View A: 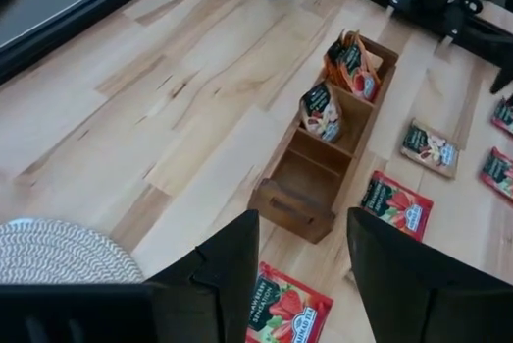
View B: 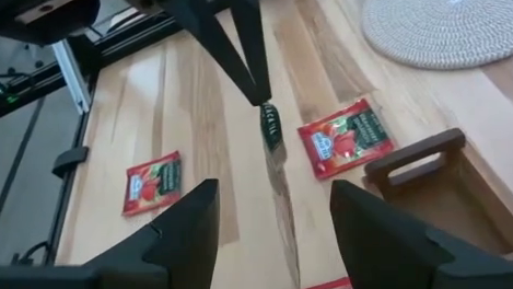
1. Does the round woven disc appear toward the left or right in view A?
left
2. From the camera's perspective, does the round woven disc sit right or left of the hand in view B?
right
